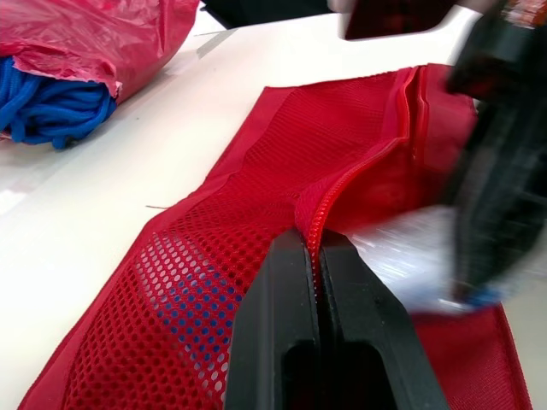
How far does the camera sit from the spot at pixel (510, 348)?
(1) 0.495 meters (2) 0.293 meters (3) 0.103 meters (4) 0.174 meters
3
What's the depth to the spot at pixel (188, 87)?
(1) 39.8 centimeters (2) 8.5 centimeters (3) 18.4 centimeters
1
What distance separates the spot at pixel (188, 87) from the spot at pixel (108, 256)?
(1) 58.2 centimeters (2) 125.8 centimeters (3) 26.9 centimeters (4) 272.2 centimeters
3
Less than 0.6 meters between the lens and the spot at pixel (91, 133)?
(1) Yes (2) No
1
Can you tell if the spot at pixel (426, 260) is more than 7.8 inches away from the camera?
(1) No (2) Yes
1
